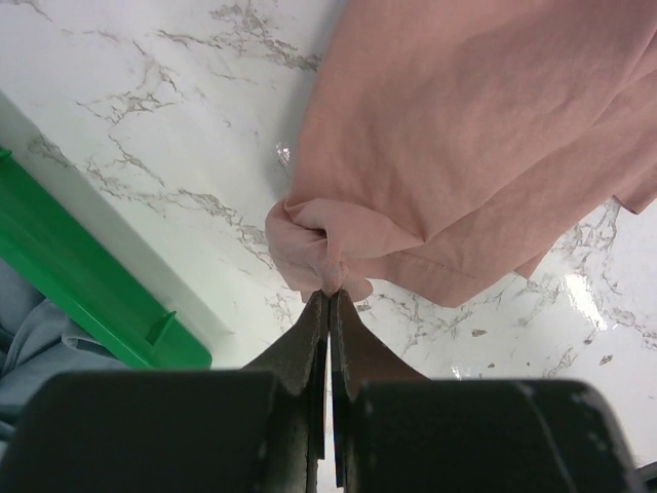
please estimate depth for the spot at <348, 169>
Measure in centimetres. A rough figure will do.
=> 22 cm
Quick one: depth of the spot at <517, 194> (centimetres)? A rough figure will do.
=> 22 cm
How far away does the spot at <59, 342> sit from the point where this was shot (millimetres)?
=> 240 mm
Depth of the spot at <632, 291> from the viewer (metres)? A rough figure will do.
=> 0.27 m
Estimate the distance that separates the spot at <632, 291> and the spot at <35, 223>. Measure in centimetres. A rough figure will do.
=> 37 cm
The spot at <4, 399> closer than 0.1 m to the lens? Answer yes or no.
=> No
